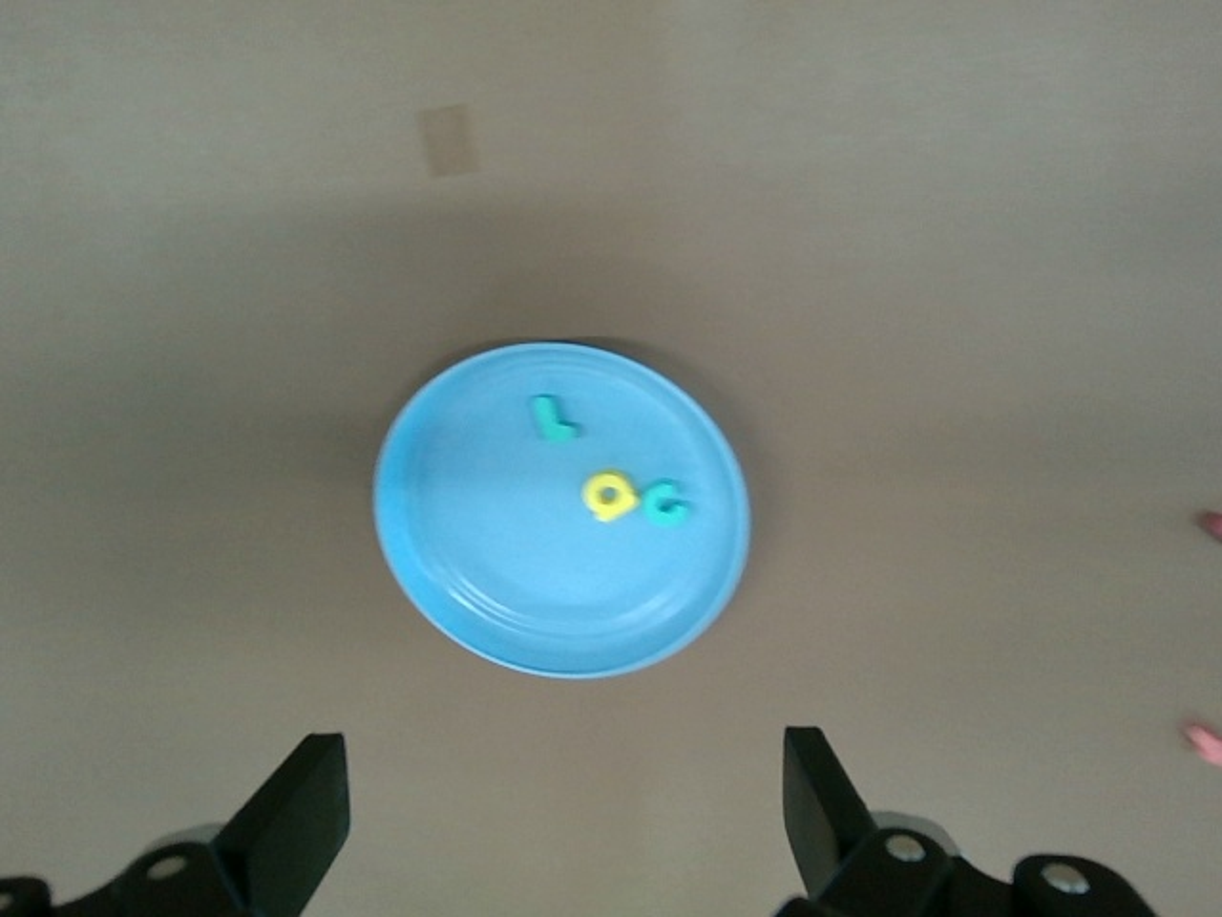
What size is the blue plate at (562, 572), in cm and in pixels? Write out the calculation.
Real span: about 19.7 cm
Edge pixels: (375, 511), (747, 511)
Span in the image = 747 - 375 = 372 px
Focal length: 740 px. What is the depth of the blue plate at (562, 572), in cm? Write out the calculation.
Distance from the camera = focal length * real span / span in the image = 740 * 19.7 / 372 = 39.2 cm
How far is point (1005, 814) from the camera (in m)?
0.486
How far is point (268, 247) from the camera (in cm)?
36.8
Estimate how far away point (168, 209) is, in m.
0.363
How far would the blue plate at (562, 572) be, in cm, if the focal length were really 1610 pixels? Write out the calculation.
Distance from the camera = focal length * real span / span in the image = 1610 * 19.7 / 372 = 85.3 cm
